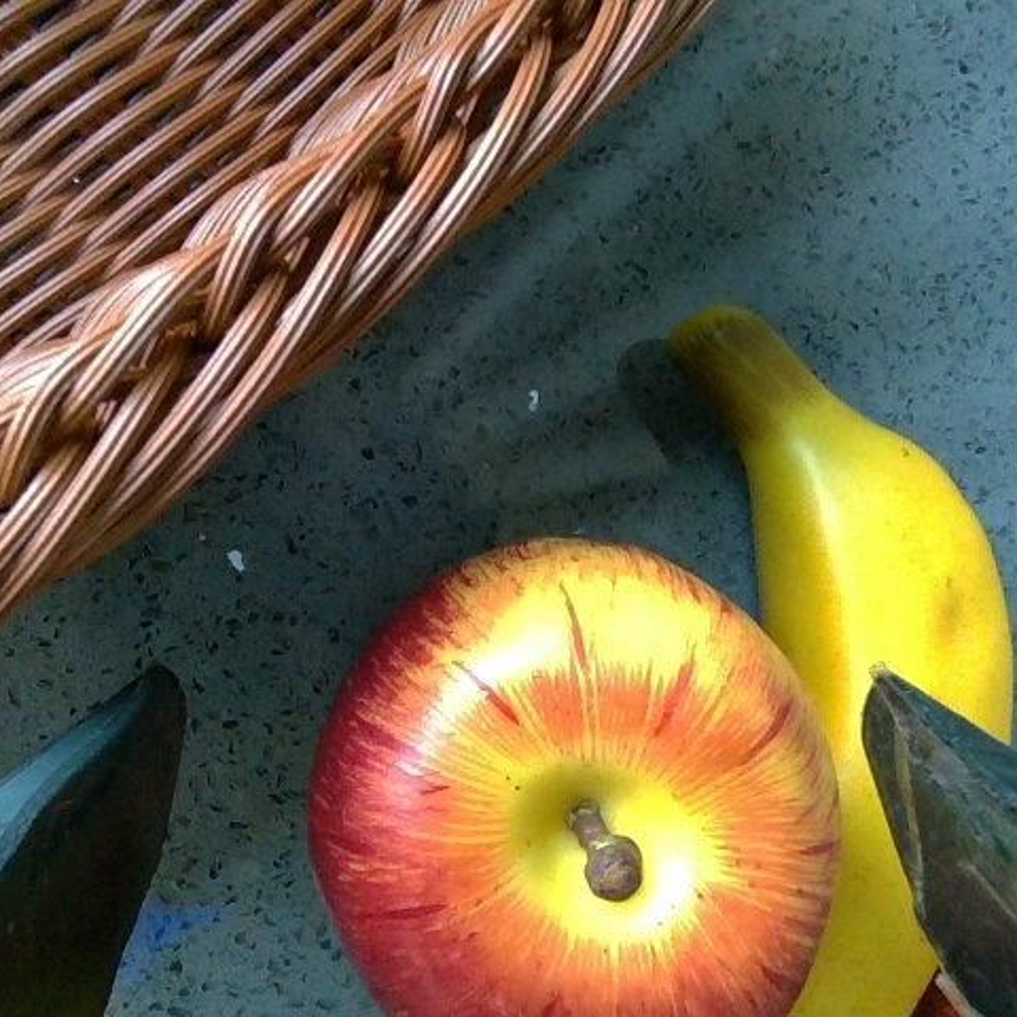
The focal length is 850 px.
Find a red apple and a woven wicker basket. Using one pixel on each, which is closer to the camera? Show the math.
Red apple: at (566, 693), depth ≈ 10.0 cm
Woven wicker basket: at (73, 232), depth ≈ 13.4 cm
Comparison: 10.0 < 13.4
Answer: red apple
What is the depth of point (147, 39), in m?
0.137
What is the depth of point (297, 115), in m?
0.143
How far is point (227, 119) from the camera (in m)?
0.141
